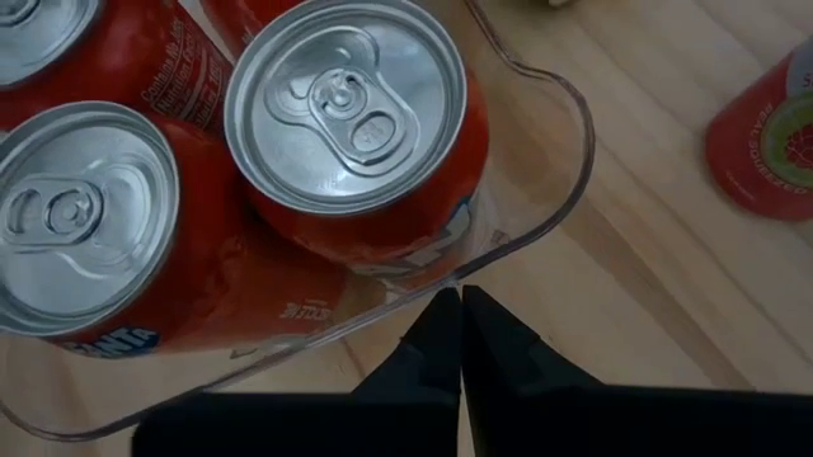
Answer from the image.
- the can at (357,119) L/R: left
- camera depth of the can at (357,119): 9 cm
